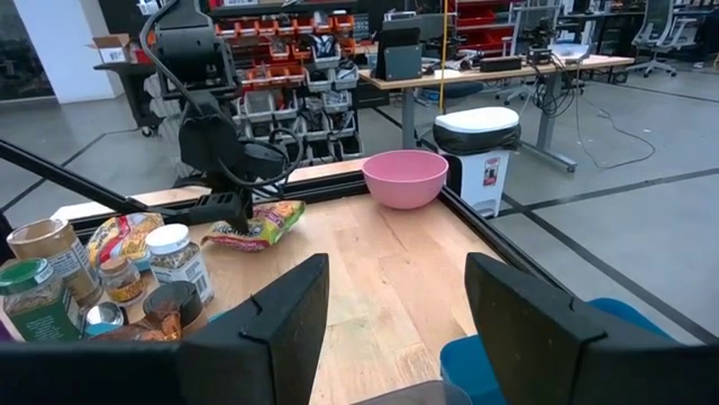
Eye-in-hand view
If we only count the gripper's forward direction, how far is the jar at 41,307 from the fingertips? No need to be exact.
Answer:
21 cm
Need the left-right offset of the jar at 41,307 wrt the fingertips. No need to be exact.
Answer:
Left 33 cm
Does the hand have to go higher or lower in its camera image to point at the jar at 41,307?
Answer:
Down
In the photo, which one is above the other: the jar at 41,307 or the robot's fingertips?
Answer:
The robot's fingertips
